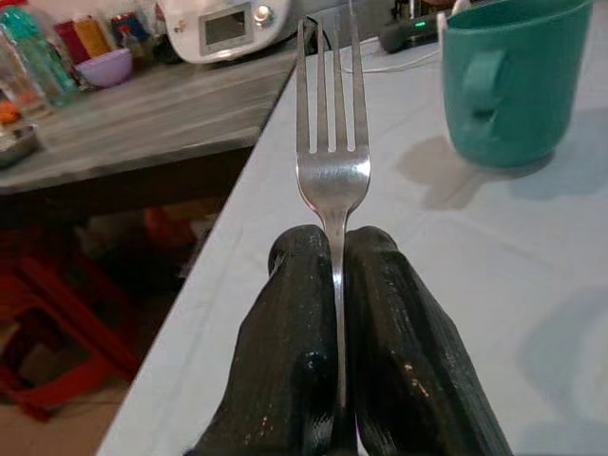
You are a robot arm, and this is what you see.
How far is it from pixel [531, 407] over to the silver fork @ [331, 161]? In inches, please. 4.6 inches
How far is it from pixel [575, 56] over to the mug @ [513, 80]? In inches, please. 1.4 inches
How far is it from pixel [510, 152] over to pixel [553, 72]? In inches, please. 2.0 inches
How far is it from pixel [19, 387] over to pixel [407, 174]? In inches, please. 47.2 inches
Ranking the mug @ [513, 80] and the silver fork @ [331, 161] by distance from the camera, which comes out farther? The mug
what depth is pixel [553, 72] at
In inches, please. 8.2 inches
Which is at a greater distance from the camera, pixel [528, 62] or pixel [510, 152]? Pixel [510, 152]
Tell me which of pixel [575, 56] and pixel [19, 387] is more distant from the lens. Pixel [19, 387]
